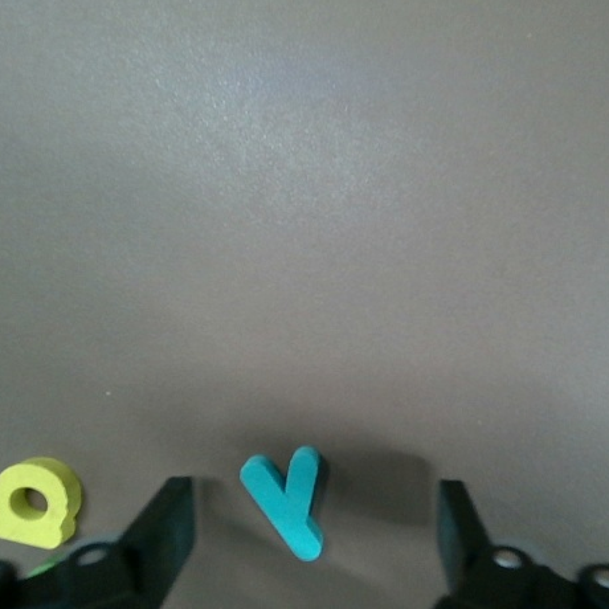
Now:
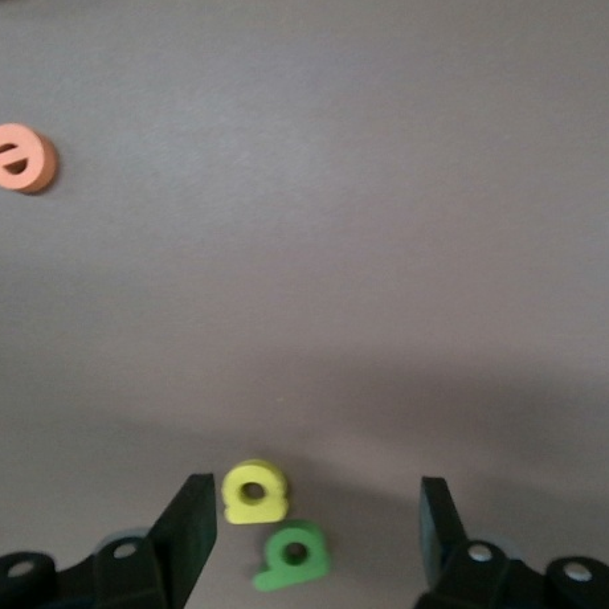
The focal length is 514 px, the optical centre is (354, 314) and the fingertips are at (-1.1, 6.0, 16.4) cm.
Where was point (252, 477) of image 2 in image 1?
[32, 483]
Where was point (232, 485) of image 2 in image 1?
[6, 488]
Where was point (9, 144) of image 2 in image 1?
out of view
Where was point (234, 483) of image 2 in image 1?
[8, 487]
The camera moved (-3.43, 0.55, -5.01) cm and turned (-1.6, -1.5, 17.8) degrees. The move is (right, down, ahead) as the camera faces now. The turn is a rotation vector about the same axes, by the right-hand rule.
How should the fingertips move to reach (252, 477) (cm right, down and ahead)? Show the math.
Same point in image 1: (32, 483)
Lens distortion: small
Corrected for the turn = (32, 483) rotated by (1.6, 1.5, -17.8) degrees = (116, 551)
Shift in x = 116 - 252 = -136 px
Pixels from centre = 116 - 354 = -238 px
Depth = (focal length × move right - pixels from centre × move ahead) / shift = (514 × (-3.43) - (-238) × (-5.01)) / (-136) = (-1763.02 - 1192.38) / (-136) = -2955.4 / (-136) = 21.7 cm
Right of the camera = (x - centre x) × depth / focal length = (252 - 354) × 21.7 / 514 = -4.3 cm
Down from the camera = (y - centre y) × depth / focal length = (477 - 314) × 21.7 / 514 = 6.9 cm
From the fingertips = (right, down, depth) - fingertips = (-4.3, 6.9, 21.7) - (-1.1, 6.0, 16.4) = (-3.2, 0.9, 5.3) cm
Between the fingers? no
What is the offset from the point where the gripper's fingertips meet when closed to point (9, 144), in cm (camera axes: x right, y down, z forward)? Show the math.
Same point in image 1: out of view, so can't triangulate
Depth ≈ 20.4 cm
Right of the camera = (x - centre x) × depth / focal length = (9 - 354) × 20.4 / 514 = -13.7 cm
Down from the camera = (y - centre y) × depth / focal length = (144 - 314) × 20.4 / 514 = -6.7 cm
From the fingertips = (right, down, depth) - fingertips = (-13.7, -6.7, 20.4) - (-1.1, 6.0, 16.4) = (-12.6, -12.7, 4.0) cm
Between the fingers? no
